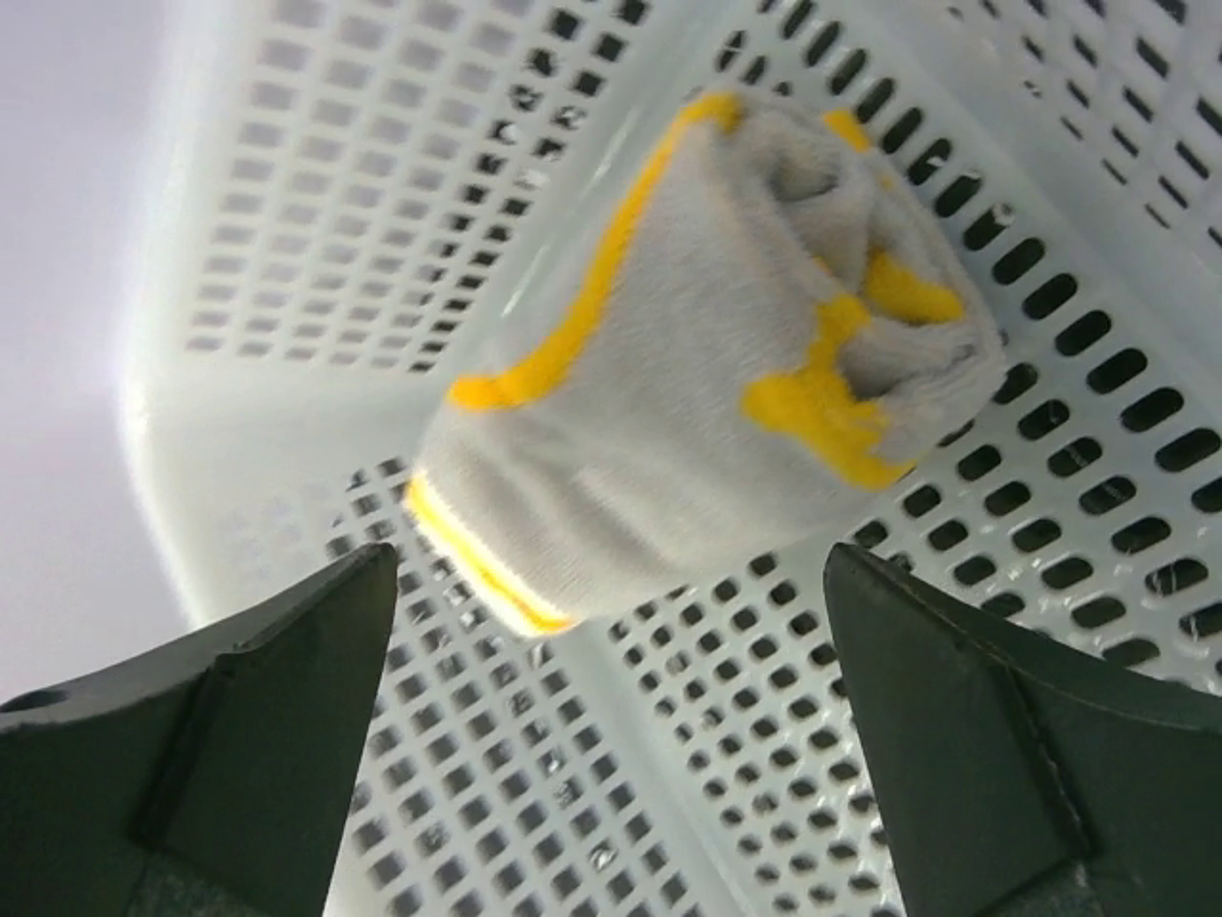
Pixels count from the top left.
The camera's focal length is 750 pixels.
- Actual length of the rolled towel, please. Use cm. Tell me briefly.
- Approximately 13.6 cm.
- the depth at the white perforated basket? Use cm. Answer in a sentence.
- The depth is 19.5 cm.
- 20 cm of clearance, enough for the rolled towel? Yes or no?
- yes
